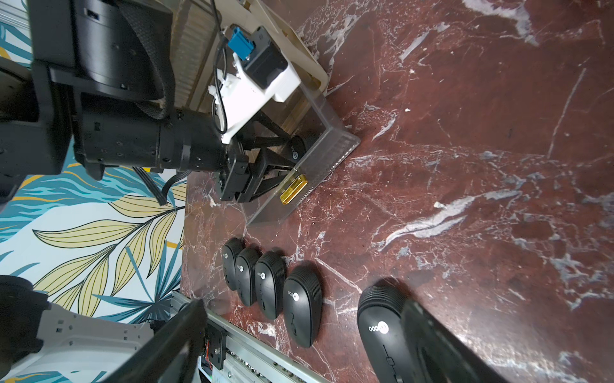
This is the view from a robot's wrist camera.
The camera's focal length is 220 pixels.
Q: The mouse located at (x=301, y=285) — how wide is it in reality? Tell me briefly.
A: The true width of the mouse located at (x=301, y=285) is 0.055 m.
